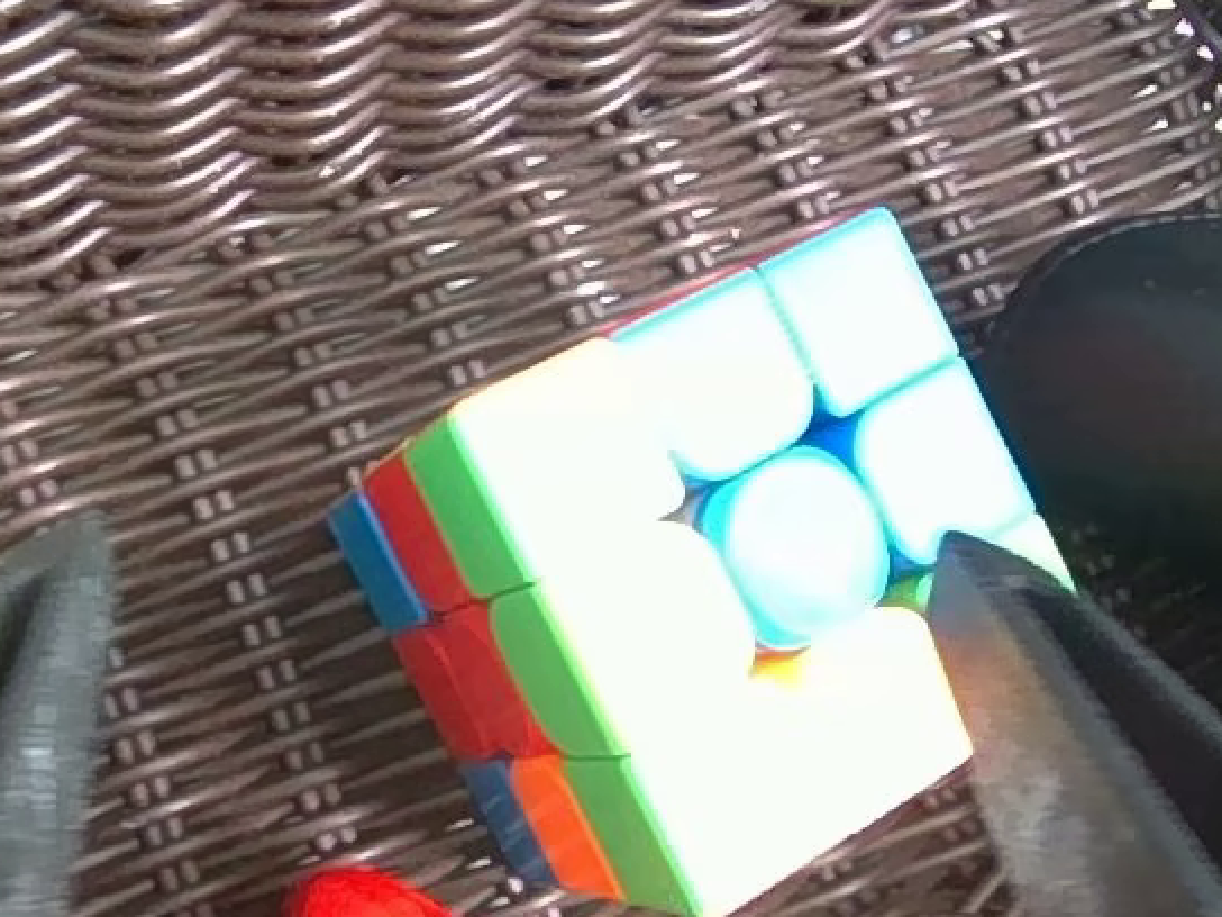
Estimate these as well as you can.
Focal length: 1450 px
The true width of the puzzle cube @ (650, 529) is 3.0 inches.
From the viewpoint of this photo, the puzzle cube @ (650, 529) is 5.7 inches away.
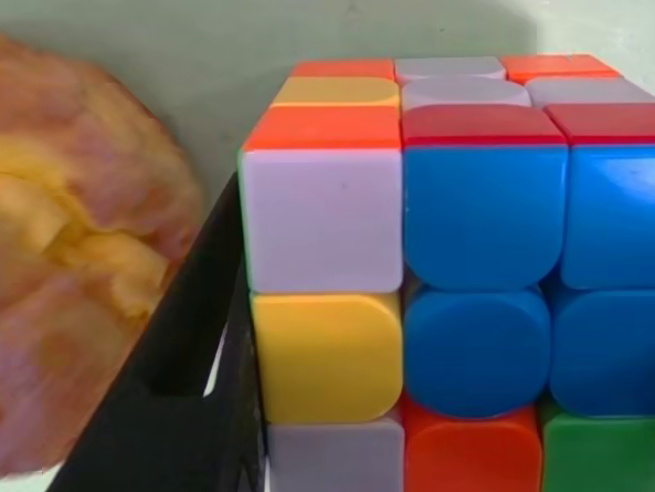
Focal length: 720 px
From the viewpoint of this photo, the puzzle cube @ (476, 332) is 3.8 inches away.
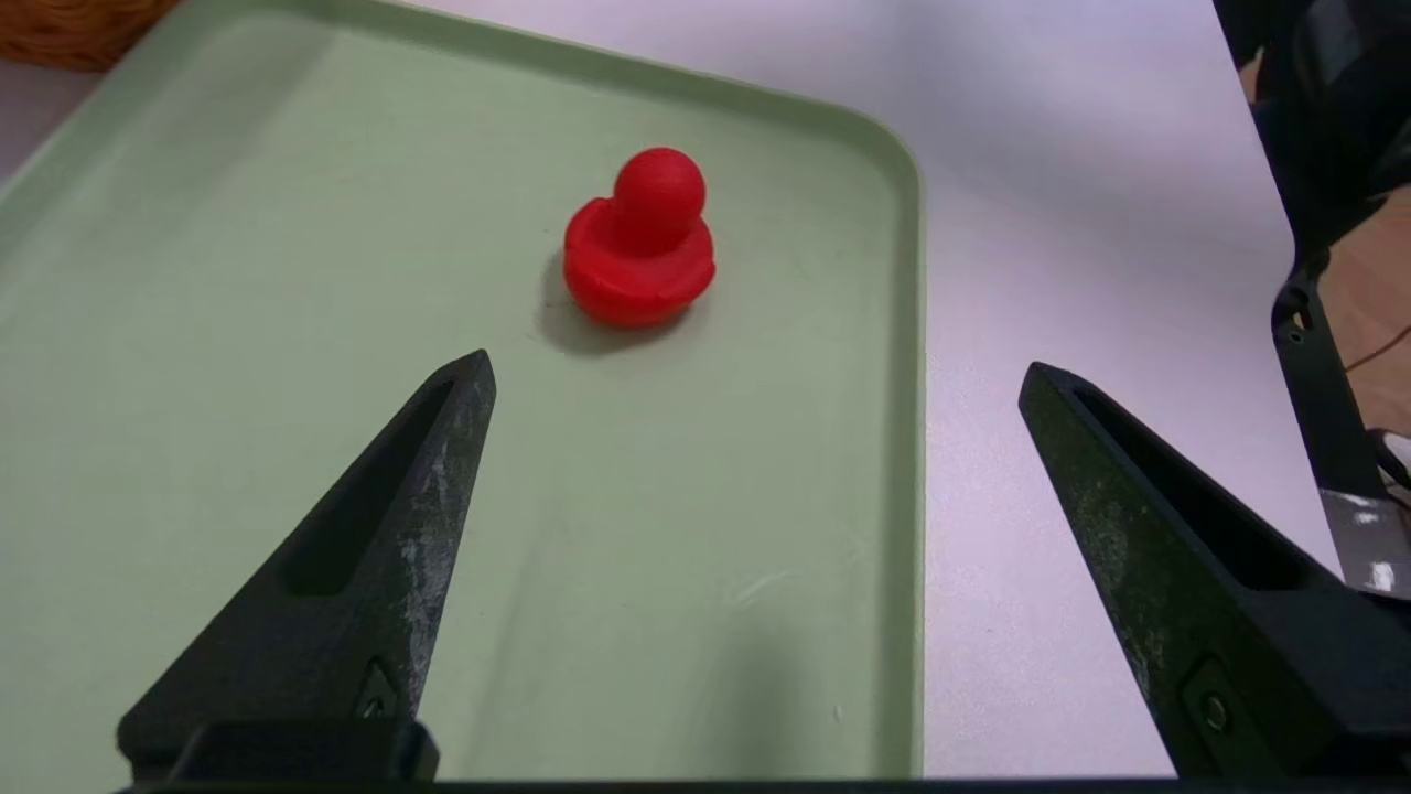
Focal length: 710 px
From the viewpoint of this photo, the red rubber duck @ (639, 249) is 8.0 inches away.
